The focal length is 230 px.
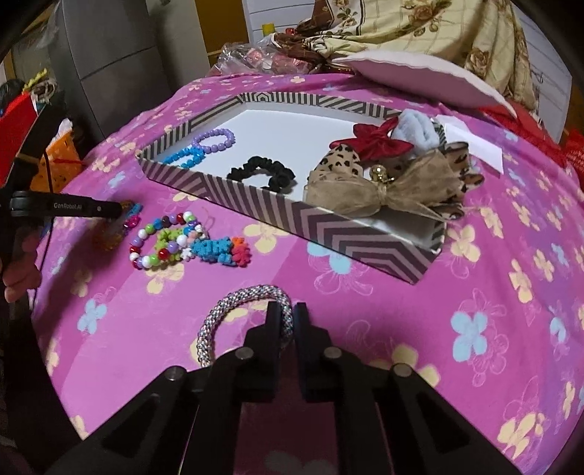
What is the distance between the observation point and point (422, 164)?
0.12m

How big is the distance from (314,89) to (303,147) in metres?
0.31

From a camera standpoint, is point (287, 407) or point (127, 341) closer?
point (287, 407)

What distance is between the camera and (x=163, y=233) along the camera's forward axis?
0.560 ft

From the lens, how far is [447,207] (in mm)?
114

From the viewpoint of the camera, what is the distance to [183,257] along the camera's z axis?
0.526 ft

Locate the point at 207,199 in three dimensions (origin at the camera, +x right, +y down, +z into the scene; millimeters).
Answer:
(-81, -37, 207)

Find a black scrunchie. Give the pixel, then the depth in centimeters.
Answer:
[263,171], 22.4 centimeters

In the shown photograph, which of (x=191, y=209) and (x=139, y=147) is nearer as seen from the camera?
(x=191, y=209)

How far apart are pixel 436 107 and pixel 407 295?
484 mm

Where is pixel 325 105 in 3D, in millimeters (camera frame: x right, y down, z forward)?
(51, -196, 293)

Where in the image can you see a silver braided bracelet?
(234,304)

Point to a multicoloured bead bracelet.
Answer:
[163, 238]

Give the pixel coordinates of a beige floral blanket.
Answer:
(421, 27)

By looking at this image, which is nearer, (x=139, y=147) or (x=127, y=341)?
(x=127, y=341)

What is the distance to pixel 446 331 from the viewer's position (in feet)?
0.36

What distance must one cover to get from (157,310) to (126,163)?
0.32 metres

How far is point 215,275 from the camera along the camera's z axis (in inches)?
6.00

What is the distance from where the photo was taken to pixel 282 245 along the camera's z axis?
16.4 centimetres

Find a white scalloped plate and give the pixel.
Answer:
(421, 75)

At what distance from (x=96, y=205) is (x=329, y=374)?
24.4 centimetres

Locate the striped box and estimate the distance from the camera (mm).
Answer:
[329, 227], 136 mm

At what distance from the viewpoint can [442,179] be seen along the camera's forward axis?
11.0cm
